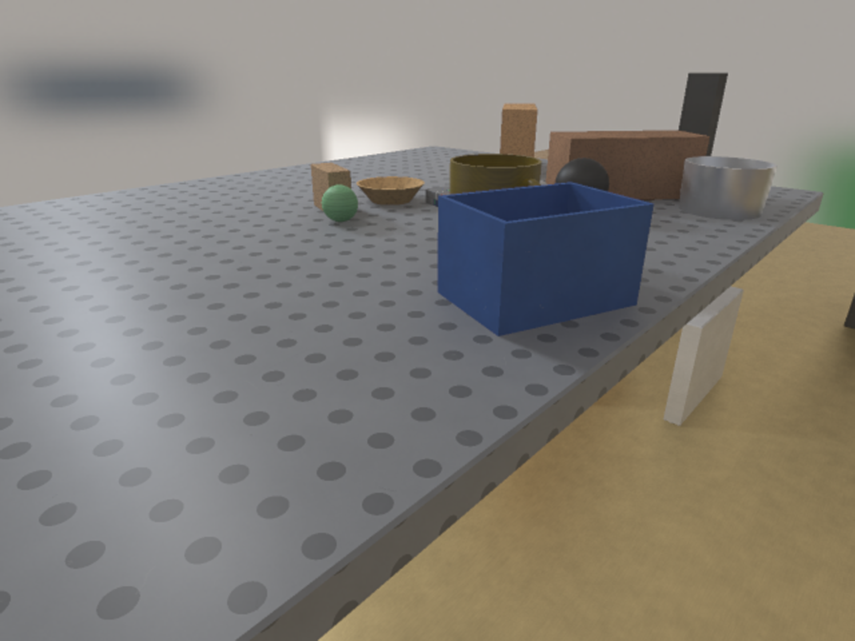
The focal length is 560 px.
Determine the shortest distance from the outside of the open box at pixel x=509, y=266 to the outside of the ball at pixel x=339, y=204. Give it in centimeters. 23.4
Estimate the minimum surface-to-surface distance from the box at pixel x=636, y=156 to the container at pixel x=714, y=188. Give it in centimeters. 1.9
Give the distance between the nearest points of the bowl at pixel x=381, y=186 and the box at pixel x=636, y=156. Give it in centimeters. 18.8
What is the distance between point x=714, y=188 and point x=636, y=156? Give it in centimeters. 11.9
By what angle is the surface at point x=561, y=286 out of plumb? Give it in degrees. 0
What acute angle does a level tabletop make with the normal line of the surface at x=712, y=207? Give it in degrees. 4
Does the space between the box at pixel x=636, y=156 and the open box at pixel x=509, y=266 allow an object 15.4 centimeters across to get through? yes
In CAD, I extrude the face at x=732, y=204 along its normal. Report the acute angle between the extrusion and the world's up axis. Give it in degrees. 86
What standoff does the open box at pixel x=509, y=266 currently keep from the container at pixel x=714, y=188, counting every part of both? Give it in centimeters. 29.3
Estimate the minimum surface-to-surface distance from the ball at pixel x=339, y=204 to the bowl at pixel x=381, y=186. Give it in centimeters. 5.8
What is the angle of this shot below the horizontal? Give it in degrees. 24
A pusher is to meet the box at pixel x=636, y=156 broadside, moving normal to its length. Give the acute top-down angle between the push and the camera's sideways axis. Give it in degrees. 82
